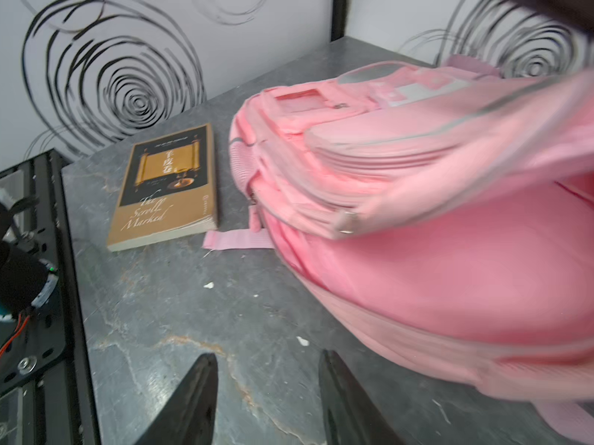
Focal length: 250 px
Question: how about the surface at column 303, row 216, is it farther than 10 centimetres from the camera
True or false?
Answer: true

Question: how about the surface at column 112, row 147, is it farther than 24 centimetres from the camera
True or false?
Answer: true

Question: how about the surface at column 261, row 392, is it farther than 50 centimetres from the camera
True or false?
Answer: false

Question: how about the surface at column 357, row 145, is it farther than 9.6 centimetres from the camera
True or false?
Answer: true

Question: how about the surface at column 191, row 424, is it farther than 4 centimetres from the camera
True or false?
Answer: true

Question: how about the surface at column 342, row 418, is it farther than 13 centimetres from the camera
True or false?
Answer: false

